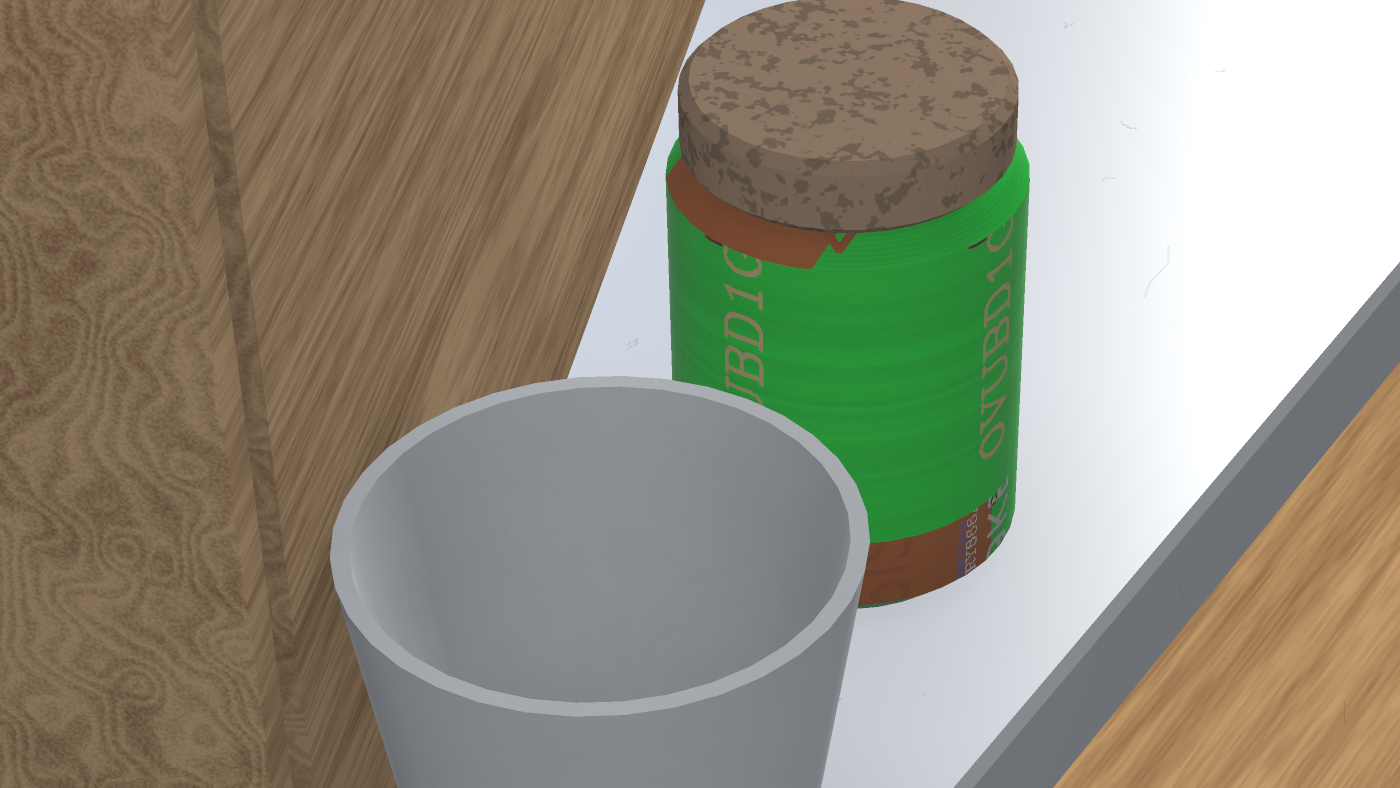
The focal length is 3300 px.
camera proximity pixel (x=159, y=225) vs the jar at (x=862, y=261) = pixel (x=159, y=225)
camera proximity pixel (x=738, y=178) vs pixel (x=662, y=365) = pixel (x=738, y=178)
camera proximity pixel (x=661, y=358) vs pixel (x=1336, y=455) = pixel (x=661, y=358)
camera proximity pixel (x=601, y=108) vs pixel (x=113, y=655) = pixel (x=113, y=655)
estimated 3D distance, pixel (x=113, y=655) to pixel (x=601, y=108) = 235 millimetres
